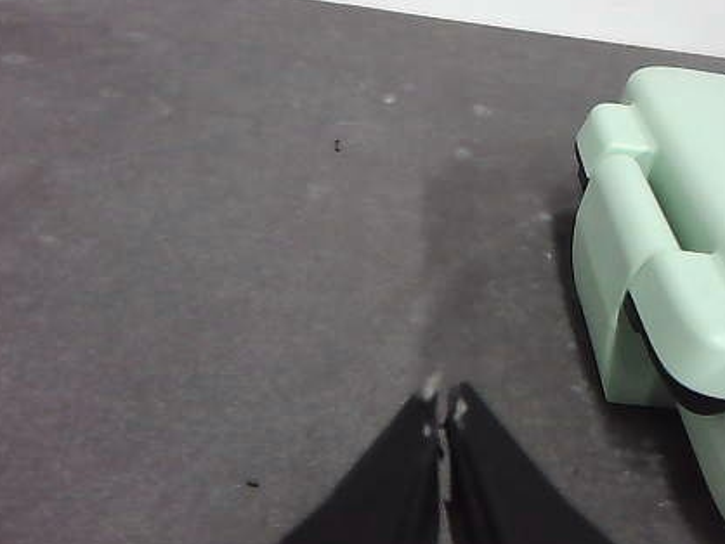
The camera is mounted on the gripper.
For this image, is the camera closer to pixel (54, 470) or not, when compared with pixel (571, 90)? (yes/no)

Yes.

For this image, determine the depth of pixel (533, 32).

692 mm.

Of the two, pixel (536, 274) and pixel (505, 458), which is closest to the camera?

Pixel (505, 458).

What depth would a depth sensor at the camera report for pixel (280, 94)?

520 mm.

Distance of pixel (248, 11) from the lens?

649 mm.

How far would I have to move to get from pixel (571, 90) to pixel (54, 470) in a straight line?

455 mm.

